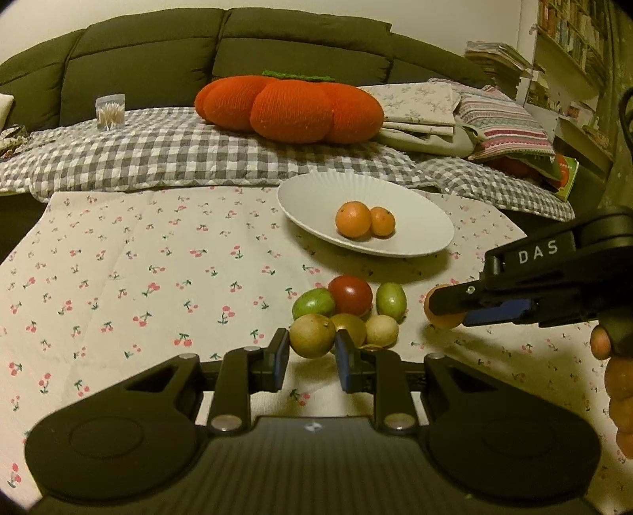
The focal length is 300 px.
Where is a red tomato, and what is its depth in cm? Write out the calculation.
Position in the image: (352, 294)
Endpoints: (330, 292), (372, 299)
Size in pixels = √((372 − 330)² + (299 − 292)²) = 43 px
Real size ≈ 3.5 cm
Distance = focal length × real size ÷ size in pixels = 300 × 3.5 ÷ 43 = 24.4 cm
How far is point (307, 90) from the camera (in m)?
0.408
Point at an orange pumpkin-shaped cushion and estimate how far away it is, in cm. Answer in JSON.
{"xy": [289, 111], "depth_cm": 38.8}
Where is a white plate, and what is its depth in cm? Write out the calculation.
Position in the image: (311, 199)
Endpoints: (277, 190), (452, 238)
Size in pixels = √((452 − 277)² + (238 − 190)²) = 181 px
Real size ≈ 20.3 cm
Distance = focal length × real size ÷ size in pixels = 300 × 20.3 ÷ 181 = 33.6 cm
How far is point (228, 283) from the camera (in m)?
0.249
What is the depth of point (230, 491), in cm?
3.9
